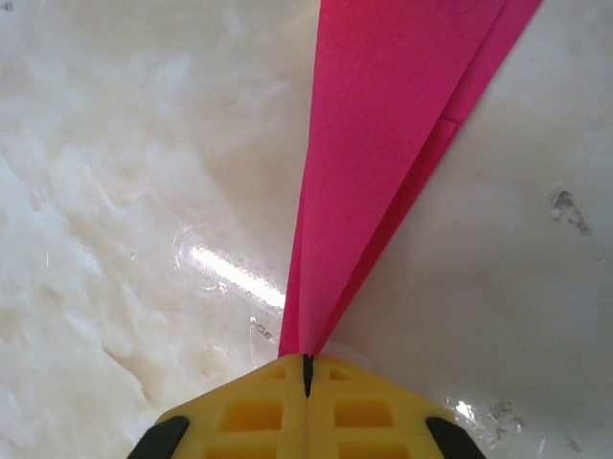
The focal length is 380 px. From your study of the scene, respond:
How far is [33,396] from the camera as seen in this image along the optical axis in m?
0.149

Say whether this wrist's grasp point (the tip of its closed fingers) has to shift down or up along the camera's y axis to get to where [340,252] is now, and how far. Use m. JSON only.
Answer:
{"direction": "up", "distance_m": 0.030}

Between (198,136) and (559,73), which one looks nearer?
(559,73)

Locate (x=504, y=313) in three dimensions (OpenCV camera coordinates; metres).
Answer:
(0.049, 0.020, 0.093)

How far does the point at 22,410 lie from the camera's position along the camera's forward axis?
15.2 cm

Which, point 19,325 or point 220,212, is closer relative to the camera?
point 220,212

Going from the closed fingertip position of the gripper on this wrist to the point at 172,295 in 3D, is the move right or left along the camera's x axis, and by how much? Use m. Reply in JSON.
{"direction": "left", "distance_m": 0.044}

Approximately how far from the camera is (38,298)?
14.0 cm

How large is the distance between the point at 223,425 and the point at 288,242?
0.053 m

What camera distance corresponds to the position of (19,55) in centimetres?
12.7

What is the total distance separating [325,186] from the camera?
0.099 meters

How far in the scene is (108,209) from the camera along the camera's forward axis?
12.5 cm

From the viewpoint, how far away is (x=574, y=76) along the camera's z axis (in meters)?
0.082

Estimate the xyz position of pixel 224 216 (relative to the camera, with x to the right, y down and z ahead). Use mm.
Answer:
(-24, -5, 112)

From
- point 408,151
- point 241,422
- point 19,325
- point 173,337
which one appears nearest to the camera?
point 241,422

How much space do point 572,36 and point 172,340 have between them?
13.6cm

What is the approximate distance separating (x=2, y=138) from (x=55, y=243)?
4.3 centimetres

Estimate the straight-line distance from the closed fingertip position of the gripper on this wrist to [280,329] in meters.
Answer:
0.022

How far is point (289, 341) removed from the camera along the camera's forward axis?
0.111 metres

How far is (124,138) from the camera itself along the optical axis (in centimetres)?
11.9

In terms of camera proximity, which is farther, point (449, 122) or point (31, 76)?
point (31, 76)

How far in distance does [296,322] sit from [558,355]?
67 mm

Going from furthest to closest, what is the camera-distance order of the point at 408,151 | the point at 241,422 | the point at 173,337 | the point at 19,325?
the point at 19,325 > the point at 173,337 > the point at 408,151 > the point at 241,422

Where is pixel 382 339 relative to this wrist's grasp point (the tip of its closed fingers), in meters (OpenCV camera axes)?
(0.020, -0.006, 0.010)

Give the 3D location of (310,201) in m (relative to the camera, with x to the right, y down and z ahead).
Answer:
(0.001, -0.009, 0.100)

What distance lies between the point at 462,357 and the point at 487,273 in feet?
0.076

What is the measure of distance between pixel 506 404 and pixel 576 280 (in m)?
0.036
